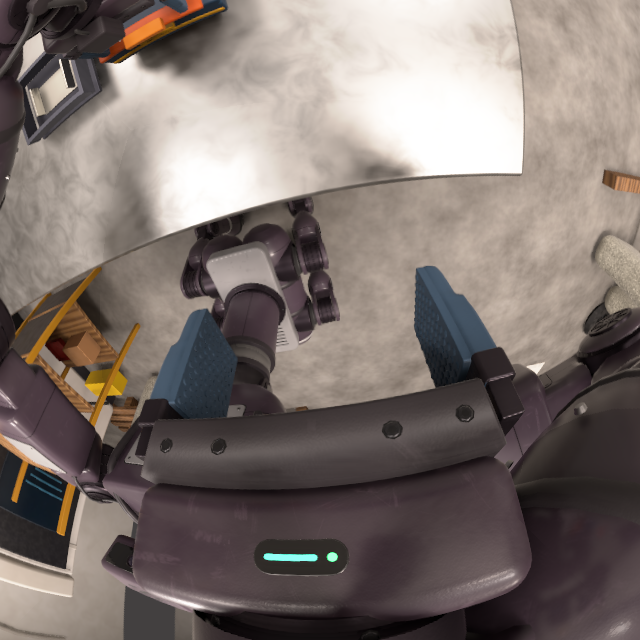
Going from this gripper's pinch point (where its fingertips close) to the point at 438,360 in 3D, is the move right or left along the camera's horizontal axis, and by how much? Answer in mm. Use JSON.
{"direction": "right", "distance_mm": 47}

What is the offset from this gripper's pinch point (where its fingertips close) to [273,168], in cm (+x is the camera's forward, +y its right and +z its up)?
(23.4, -6.6, 22.1)

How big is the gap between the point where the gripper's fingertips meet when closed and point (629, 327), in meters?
0.265

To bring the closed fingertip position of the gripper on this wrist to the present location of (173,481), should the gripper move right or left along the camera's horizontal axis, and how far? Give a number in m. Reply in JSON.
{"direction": "left", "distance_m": 0.036}

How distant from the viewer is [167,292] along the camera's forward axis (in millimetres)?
1523

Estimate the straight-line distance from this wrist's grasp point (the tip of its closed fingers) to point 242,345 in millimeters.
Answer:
563

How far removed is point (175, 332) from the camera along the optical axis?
1.750 m

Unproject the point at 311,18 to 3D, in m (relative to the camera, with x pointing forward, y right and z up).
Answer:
(0.212, -0.011, 0.393)

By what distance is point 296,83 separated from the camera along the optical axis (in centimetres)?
28.1

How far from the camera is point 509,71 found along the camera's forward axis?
0.237 meters

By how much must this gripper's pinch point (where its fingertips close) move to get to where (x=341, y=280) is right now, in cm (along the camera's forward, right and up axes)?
(139.9, 12.1, 21.7)

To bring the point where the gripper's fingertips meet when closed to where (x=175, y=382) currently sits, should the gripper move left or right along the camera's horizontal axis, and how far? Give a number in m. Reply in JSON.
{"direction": "left", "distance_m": 0.051}

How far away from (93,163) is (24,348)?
1.429 meters

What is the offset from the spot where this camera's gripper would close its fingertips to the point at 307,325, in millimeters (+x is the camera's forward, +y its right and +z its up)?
(840, -41, -20)

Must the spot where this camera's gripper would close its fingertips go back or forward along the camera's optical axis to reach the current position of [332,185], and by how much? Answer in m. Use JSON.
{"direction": "forward", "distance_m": 0.257}

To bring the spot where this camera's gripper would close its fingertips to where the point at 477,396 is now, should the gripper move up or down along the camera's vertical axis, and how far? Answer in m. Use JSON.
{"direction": "down", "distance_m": 0.019}

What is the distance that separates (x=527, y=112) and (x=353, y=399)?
241.7cm

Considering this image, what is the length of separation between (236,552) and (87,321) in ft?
5.807

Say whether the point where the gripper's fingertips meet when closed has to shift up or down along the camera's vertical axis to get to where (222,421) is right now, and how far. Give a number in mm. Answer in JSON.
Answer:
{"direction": "down", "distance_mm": 28}

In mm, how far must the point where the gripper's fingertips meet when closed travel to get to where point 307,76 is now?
354
